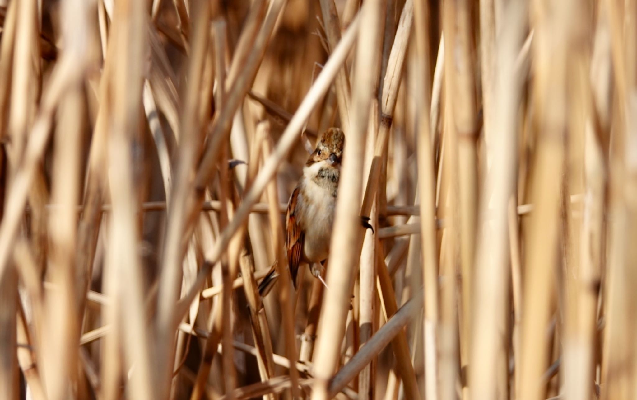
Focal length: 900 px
What's the camera depth reading for the small bird?

I'd say 63.0 cm.

